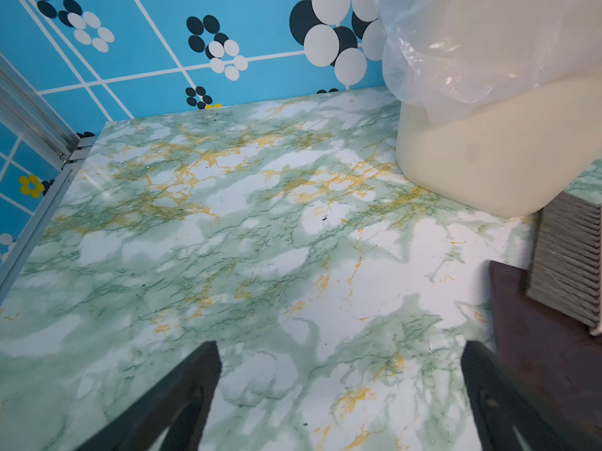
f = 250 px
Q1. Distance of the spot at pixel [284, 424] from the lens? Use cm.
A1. Approximately 19.9 centimetres.

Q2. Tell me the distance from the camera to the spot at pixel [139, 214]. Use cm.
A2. Approximately 33.5 centimetres.

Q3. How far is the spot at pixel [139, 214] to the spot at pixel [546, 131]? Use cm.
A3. Approximately 42.4 centimetres.

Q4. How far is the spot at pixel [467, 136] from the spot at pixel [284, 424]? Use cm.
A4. Approximately 27.0 centimetres.

